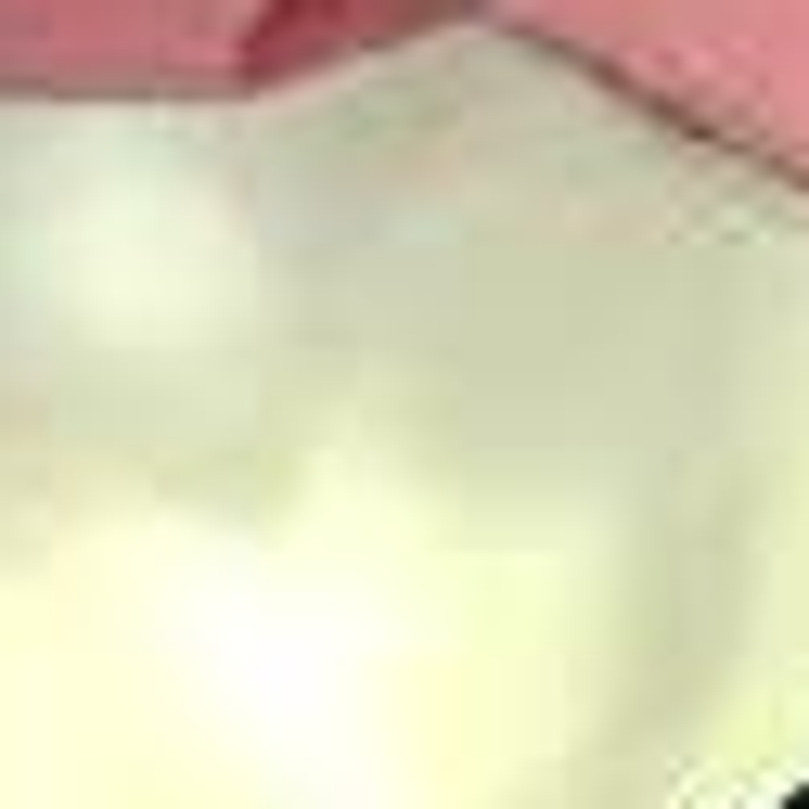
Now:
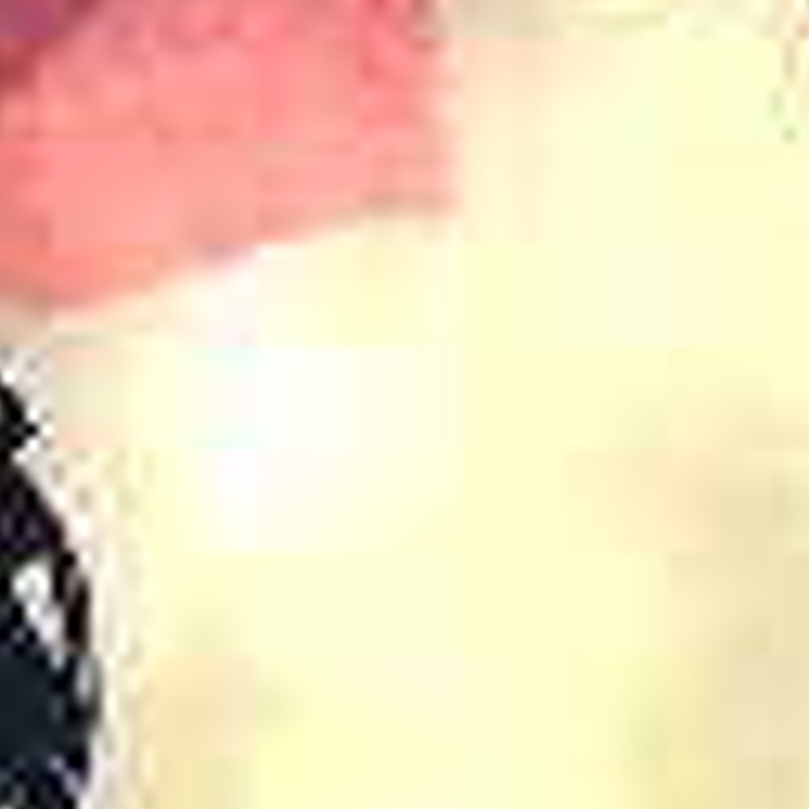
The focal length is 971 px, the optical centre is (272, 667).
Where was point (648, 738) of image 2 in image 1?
[418, 599]
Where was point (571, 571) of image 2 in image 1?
[283, 464]
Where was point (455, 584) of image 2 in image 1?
[157, 504]
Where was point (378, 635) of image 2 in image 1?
[90, 568]
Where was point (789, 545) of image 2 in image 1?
[541, 384]
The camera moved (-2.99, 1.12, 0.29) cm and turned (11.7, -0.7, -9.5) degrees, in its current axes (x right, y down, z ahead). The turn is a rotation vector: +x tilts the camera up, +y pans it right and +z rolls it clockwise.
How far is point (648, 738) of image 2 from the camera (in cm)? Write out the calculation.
In image 1: (418, 599)
Lens distortion: too large to triangulate
Estimated depth: about 12.5 cm
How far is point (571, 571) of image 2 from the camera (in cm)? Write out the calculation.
In image 1: (283, 464)
Lens distortion: small
Corrected for the turn = (283, 464) rotated by (-11.7, 0.7, 9.5) degrees = (311, 670)
Shift in x = 311 - 571 = -260 px
Pixels from centre = 311 - 272 = 39 px
Depth = (focal length * move right - pixels from centre * move ahead) / shift = (971 * (-2.99) - 39 * 0.29) / (-260) = (-2903.29 - 11.31) / (-260) = -2914.6 / (-260) = 11.2 cm
